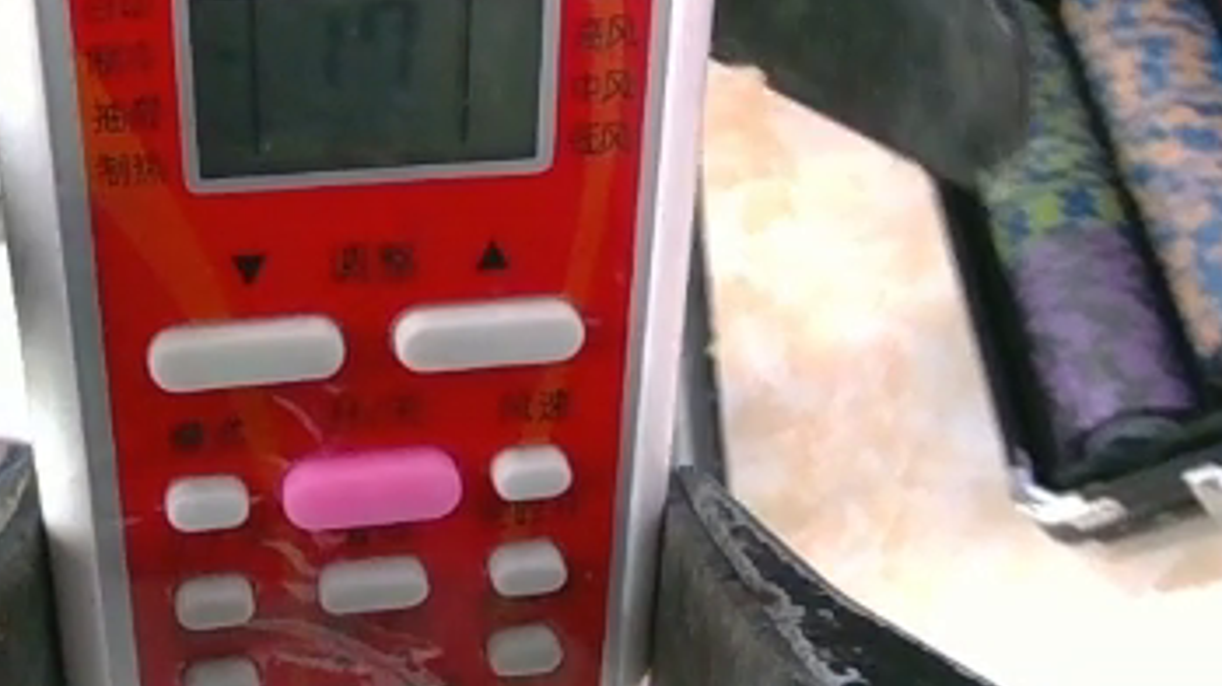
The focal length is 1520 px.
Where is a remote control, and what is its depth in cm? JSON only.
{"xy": [348, 278], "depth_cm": 11.2}
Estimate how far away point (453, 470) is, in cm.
11.9
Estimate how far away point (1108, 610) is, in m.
0.442
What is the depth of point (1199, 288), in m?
0.425
